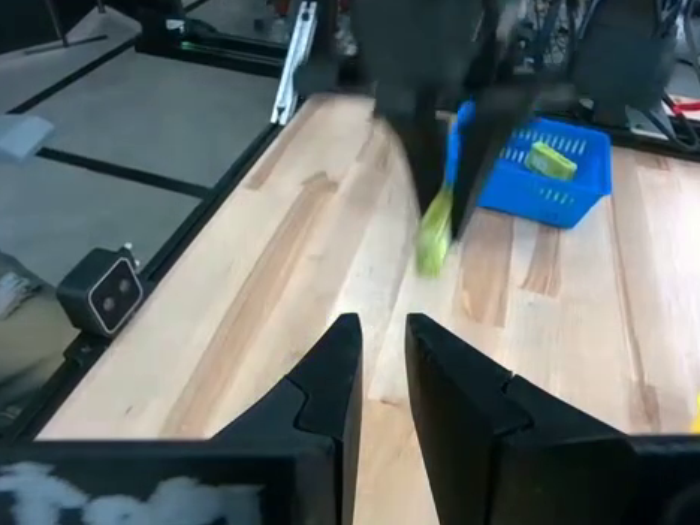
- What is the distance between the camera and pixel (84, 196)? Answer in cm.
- 174.1 cm
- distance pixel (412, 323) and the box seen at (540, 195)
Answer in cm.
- 39.7 cm
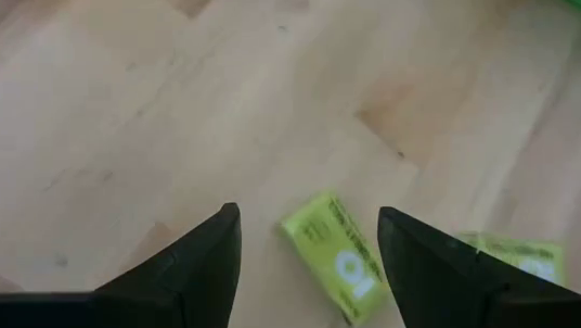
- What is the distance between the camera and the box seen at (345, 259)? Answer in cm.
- 16.5 cm
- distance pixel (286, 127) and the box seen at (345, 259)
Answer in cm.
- 6.9 cm
